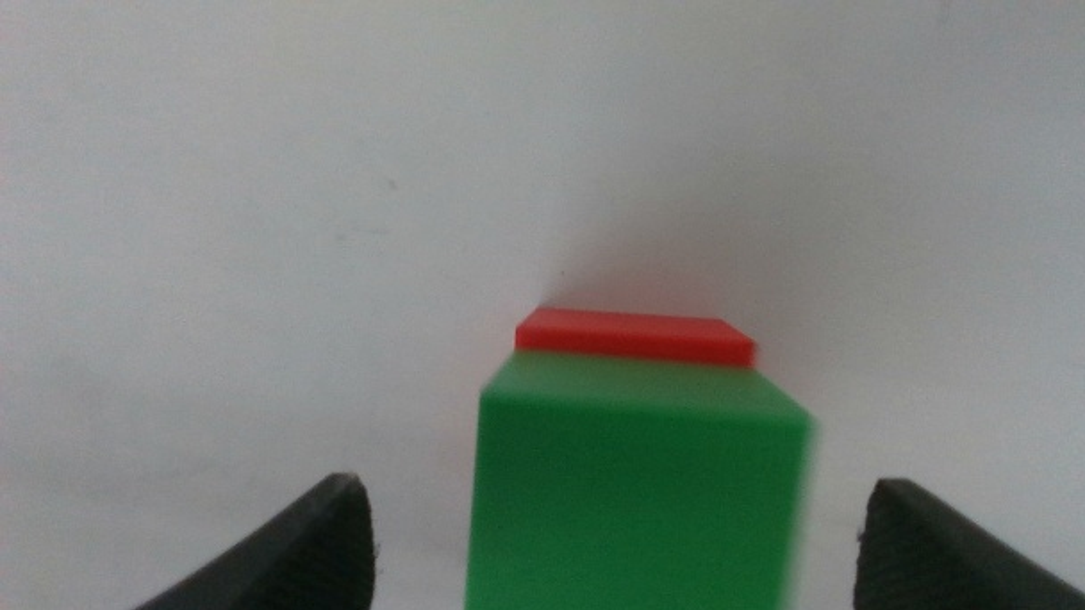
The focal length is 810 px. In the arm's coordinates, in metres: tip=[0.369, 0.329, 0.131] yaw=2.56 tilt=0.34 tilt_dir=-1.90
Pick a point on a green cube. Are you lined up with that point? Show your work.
Green cube: at (634, 509)
Spot straight below the gripper: (622, 487)
Error right in the picture ≈ 0.002 m
Error up in the picture ≈ -0.005 m
Picture right, in the arm's axes = (cos(yaw), sin(yaw)) = (cos(2.56), sin(2.56)) = (-0.836, 0.549)
Picture up, in the arm's axes = (-sin(yaw), cos(yaw)) = (-0.549, -0.836)
Move = error right · picture right + error up · picture up = 0.002 · (-0.836, 0.549) + (-0.005) · (-0.549, -0.836) = (0.001, 0.005) m
New position = tip + move = (0.369, 0.329) + (0.001, 0.005) = (0.370, 0.334) m
Distance to move = √(0.001² + 0.005²) = 0.005 m
Lined up (within 0.02 m)? 0.005 < 0.02, so yes
